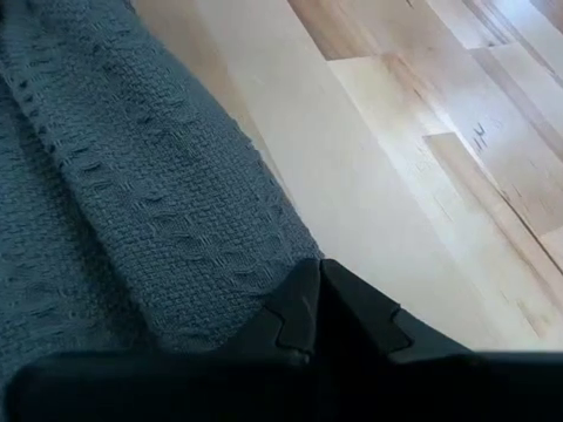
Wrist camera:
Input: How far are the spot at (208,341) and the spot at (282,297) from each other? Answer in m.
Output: approximately 0.029 metres
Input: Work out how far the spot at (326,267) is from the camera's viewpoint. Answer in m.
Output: approximately 0.097 metres
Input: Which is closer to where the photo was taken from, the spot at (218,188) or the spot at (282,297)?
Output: the spot at (282,297)
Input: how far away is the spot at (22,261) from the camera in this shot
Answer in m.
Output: approximately 0.100 metres
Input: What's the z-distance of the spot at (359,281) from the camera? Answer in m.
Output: approximately 0.088 metres
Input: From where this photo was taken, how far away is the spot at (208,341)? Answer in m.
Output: approximately 0.095 metres
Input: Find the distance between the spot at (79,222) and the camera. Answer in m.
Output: approximately 0.108 metres
